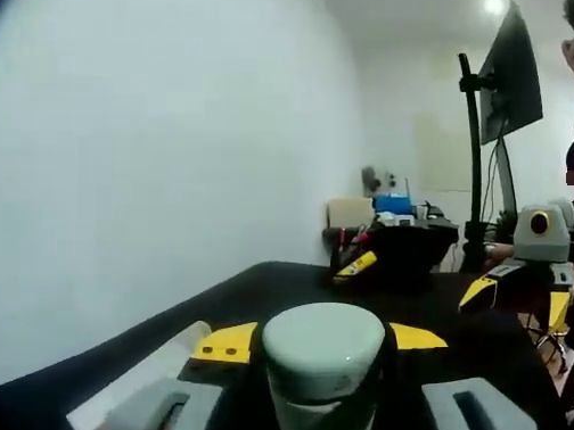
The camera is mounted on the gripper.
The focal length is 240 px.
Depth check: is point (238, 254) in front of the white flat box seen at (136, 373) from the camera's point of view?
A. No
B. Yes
A
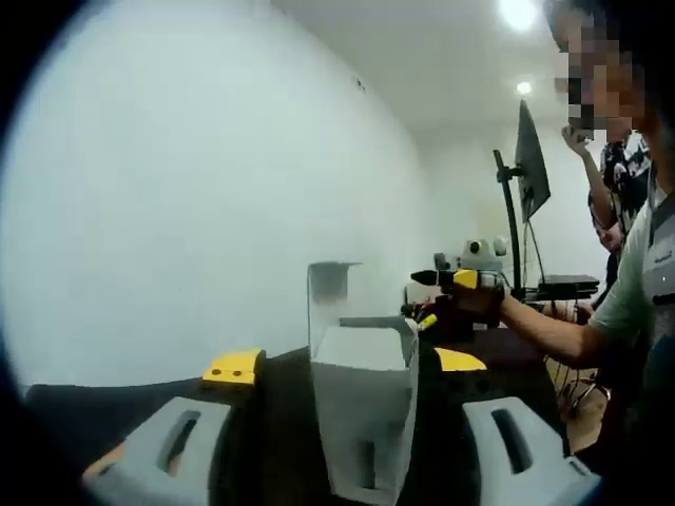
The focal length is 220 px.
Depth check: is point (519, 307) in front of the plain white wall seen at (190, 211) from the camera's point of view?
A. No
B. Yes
B
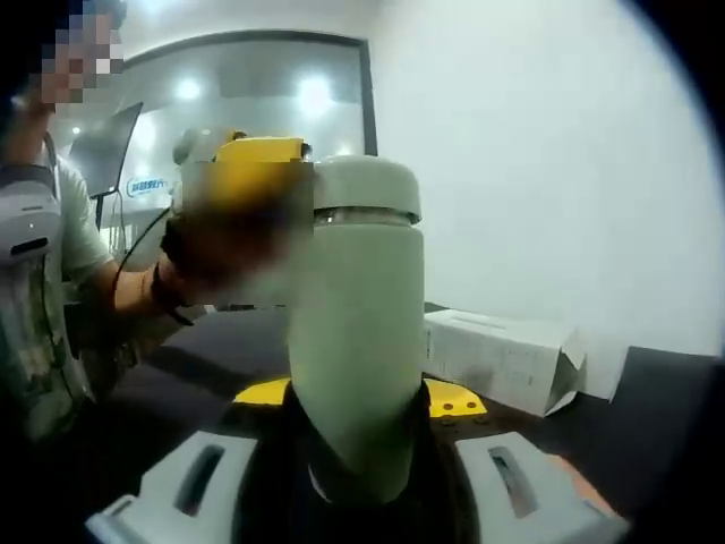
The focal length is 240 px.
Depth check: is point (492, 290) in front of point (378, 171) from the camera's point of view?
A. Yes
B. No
B
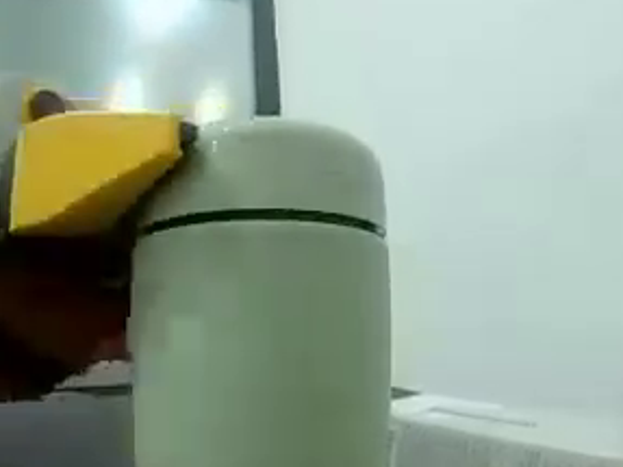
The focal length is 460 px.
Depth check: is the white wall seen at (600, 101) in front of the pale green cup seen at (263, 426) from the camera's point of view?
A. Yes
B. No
B
